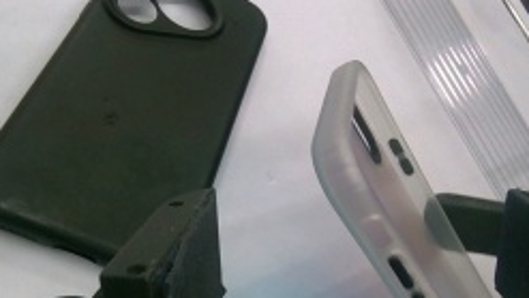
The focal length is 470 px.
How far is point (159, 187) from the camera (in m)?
0.185
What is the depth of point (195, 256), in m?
0.087
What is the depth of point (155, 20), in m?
0.213
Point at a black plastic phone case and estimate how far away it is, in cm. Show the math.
Position in the image: (110, 144)
Endpoints: (49, 64), (212, 178)
Size in pixels = √((212 − 49)² + (178 − 64)²) = 199 px
Real size ≈ 7.6 cm
Distance from the camera = focal length × real size / size in pixels = 470 × 7.6 / 199 = 17.9 cm
